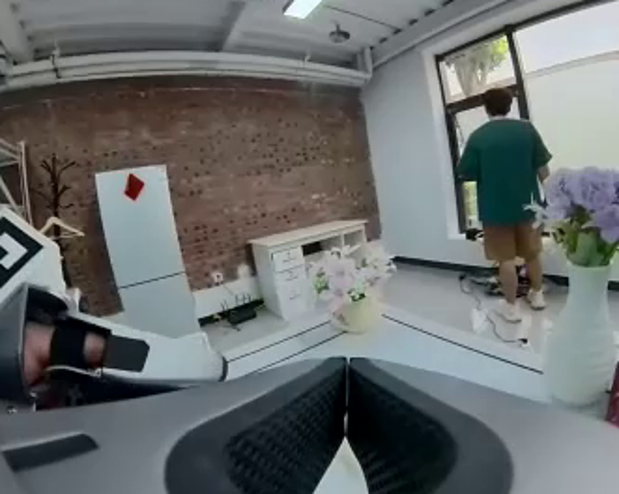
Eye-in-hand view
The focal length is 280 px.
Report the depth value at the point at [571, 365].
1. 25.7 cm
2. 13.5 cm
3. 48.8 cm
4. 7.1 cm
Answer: 1. 25.7 cm
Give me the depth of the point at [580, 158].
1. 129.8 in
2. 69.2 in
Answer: 2. 69.2 in
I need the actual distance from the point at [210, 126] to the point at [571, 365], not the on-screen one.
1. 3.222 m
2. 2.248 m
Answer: 1. 3.222 m
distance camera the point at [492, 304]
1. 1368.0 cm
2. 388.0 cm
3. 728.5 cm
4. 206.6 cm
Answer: 4. 206.6 cm
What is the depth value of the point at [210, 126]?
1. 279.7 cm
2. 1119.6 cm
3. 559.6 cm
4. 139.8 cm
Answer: 1. 279.7 cm
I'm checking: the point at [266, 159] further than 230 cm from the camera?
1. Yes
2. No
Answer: 1. Yes
